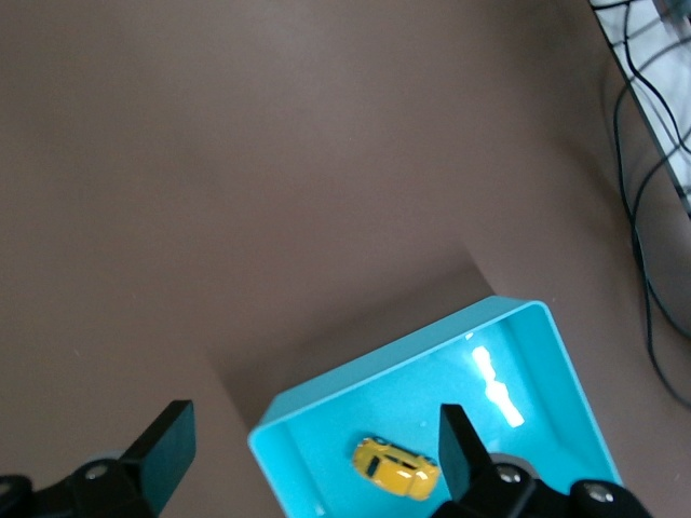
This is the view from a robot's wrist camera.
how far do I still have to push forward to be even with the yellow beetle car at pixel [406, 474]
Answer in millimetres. 293mm
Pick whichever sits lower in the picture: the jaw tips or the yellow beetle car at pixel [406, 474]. the yellow beetle car at pixel [406, 474]
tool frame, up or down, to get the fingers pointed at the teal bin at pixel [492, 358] down
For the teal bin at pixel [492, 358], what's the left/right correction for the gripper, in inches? right by 8in
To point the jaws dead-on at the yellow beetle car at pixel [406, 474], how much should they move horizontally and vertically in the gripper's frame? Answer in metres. right by 0.08m, then down by 0.22m
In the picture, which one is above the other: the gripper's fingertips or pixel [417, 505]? the gripper's fingertips
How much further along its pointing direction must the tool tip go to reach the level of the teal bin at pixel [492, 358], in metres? 0.33m
